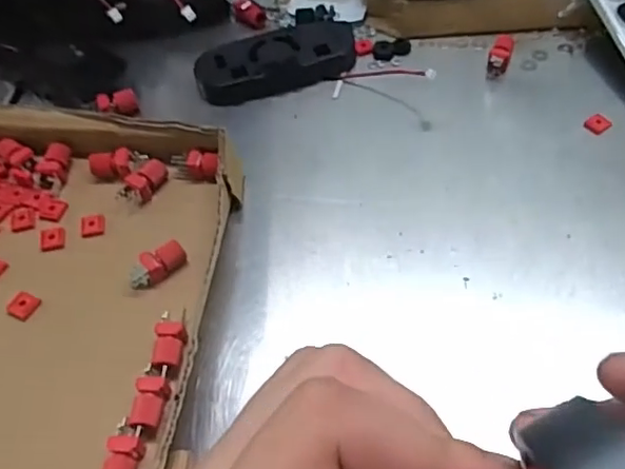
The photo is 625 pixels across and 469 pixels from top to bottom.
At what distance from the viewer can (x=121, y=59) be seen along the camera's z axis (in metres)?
0.455

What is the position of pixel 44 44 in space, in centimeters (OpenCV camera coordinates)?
(-19.4, -13.9, 46.8)

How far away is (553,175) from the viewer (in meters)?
0.371

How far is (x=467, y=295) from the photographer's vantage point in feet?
1.068

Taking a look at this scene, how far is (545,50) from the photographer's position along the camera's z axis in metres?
0.444

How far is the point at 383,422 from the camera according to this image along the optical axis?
0.386 ft

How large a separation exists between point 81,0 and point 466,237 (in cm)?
33.3

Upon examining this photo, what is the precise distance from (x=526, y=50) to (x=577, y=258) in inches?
7.43

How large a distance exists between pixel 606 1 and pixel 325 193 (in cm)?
24.3

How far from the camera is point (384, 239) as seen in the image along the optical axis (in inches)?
13.83

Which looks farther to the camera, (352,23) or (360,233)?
(352,23)

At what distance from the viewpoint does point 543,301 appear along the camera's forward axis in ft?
1.046

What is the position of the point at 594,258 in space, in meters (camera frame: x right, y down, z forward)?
(0.159, 0.014, 0.333)

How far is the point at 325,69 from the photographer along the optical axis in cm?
43.9

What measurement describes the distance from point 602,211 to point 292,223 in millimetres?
184

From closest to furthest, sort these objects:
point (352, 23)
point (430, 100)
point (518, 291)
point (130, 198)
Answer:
point (518, 291) < point (130, 198) < point (430, 100) < point (352, 23)

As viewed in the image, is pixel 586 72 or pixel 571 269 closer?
pixel 571 269

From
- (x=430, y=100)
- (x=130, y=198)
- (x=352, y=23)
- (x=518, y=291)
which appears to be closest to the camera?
(x=518, y=291)

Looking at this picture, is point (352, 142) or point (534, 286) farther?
point (352, 142)

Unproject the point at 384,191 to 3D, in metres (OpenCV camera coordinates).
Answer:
(0.046, -0.027, 0.376)

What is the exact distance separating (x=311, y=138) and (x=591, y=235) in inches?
7.30

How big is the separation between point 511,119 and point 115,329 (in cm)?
28.5

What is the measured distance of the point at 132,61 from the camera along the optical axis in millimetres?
456
